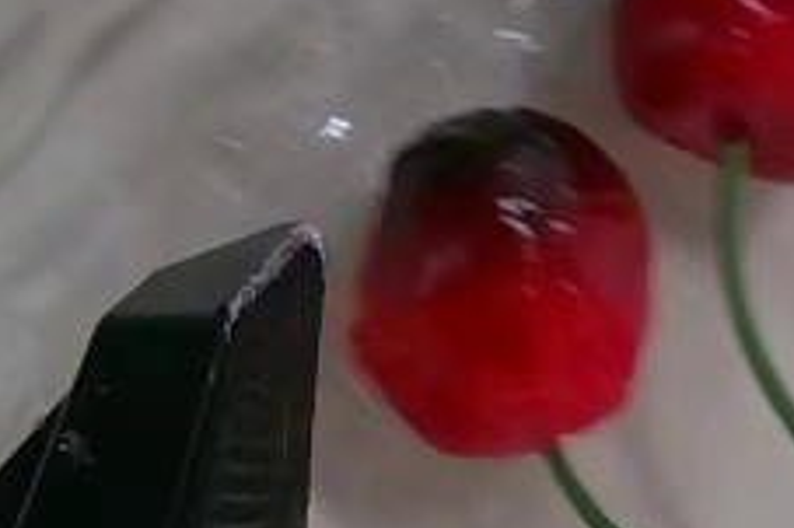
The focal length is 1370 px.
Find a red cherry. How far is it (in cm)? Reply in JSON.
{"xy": [505, 274], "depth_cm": 11.0}
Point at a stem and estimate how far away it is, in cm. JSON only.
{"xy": [729, 257], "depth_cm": 14.0}
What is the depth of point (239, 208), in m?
0.131
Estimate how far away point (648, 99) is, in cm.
12.9
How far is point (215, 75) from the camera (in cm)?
13.2
